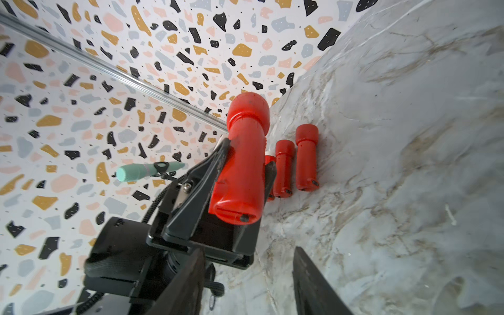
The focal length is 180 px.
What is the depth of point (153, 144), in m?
0.723
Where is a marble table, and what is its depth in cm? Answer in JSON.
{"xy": [395, 136], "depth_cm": 23.1}
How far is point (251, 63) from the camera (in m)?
0.570
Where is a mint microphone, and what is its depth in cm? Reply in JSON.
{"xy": [144, 171], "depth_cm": 49.7}
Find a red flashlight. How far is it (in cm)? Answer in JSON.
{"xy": [245, 127], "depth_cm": 15.4}
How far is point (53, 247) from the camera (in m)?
0.523
